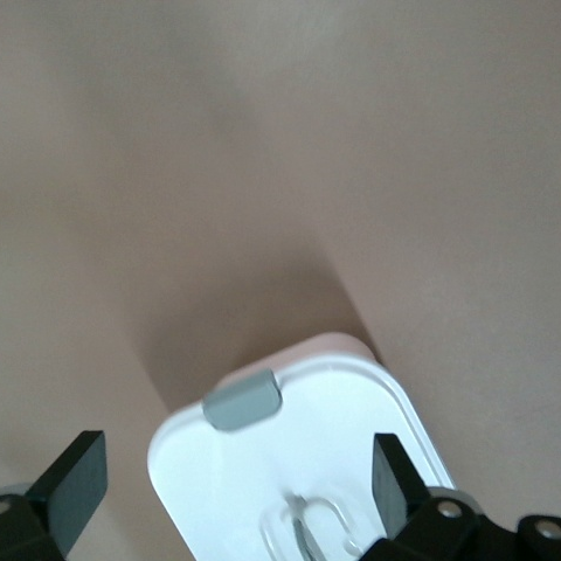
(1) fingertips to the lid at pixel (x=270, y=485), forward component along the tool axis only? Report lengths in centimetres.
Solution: 20.5 cm ahead.
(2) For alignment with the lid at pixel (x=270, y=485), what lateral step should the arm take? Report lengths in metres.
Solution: For the lid at pixel (x=270, y=485): 0.012 m to the right.
